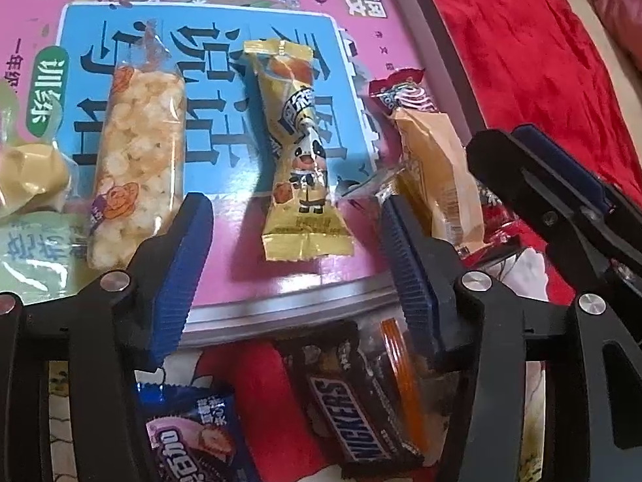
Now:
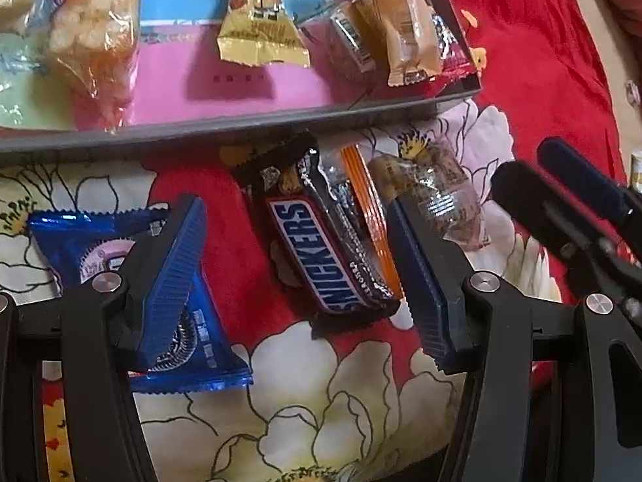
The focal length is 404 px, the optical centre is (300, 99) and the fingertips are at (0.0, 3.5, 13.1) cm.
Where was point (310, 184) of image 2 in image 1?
[349, 367]
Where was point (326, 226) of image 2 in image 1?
[362, 403]
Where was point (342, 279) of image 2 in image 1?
[372, 442]
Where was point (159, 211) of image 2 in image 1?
[205, 390]
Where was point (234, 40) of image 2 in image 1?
[278, 235]
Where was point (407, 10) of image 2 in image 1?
[454, 190]
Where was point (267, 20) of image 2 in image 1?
[312, 214]
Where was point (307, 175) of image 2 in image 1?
[347, 360]
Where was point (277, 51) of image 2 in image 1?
[322, 241]
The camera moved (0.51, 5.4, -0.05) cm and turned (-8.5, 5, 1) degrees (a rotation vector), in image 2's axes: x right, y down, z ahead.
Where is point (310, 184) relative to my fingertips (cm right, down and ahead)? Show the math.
Same point in image 1: (349, 367)
Lens distortion: too large to triangulate
Estimated depth ≈ 15.3 cm
Right of the camera = (x - centre x) × depth / focal length = (310 - 300) × 15.3 / 404 = 0.4 cm
Down from the camera = (y - centre y) × depth / focal length = (184 - 99) × 15.3 / 404 = 3.2 cm
From the fingertips = (right, down, depth) - fingertips = (0.4, 3.2, 15.3) - (0.0, 3.5, 13.1) = (0.4, -0.3, 2.2) cm
Is that point where the fingertips would close? no
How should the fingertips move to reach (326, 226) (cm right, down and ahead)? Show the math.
Same point in image 1: (362, 403)
Lens distortion: too large to triangulate
Estimated depth ≈ 14.8 cm
Right of the camera ≈ 1.0 cm
Down from the camera ≈ 4.8 cm
From the fingertips = (right, down, depth) - fingertips = (1.0, 4.8, 14.8) - (0.0, 3.5, 13.1) = (1.0, 1.3, 1.7) cm
Is that point where the fingertips would close? maybe
